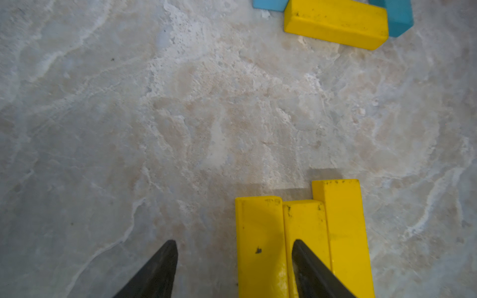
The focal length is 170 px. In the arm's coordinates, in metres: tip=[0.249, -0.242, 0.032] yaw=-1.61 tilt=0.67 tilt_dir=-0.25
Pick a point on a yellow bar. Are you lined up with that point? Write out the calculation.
Yellow bar: at (338, 193)
Where the gripper would land if lowered straight down: (230, 235)
Error right in the image ≈ 0.075 m
Error up in the image ≈ 0.027 m
Image right, in the arm's axes = (cos(yaw), sin(yaw)) = (cos(-1.61), sin(-1.61)) = (-0.039, -0.999)
Image up, in the arm's axes = (-sin(yaw), cos(yaw)) = (0.999, -0.039)
Move = error right · image right + error up · image up = 0.075 · (-0.039, -0.999) + 0.027 · (0.999, -0.039) = (0.024, -0.076) m
New position = tip + move = (0.249, -0.242) + (0.024, -0.076) = (0.273, -0.318) m
Length of the move = √(0.024² + (-0.076)²) = 0.080 m
Lined up (within 0.02 m)? 0.080 ≥ 0.02, so no
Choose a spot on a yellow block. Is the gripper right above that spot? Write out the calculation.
Yellow block: at (259, 211)
Where the gripper would land if lowered straight down: (230, 235)
Error right in the image ≈ 0.016 m
Error up in the image ≈ 0.017 m
Image right, in the arm's axes = (cos(yaw), sin(yaw)) = (cos(-1.61), sin(-1.61)) = (-0.039, -0.999)
Image up, in the arm's axes = (-sin(yaw), cos(yaw)) = (0.999, -0.039)
Move = error right · image right + error up · image up = 0.016 · (-0.039, -0.999) + 0.017 · (0.999, -0.039) = (0.016, -0.017) m
New position = tip + move = (0.249, -0.242) + (0.016, -0.017) = (0.265, -0.259) m
Length of the move = √(0.016² + (-0.017)²) = 0.023 m
Lined up (within 0.02 m)? 0.023 ≥ 0.02, so no
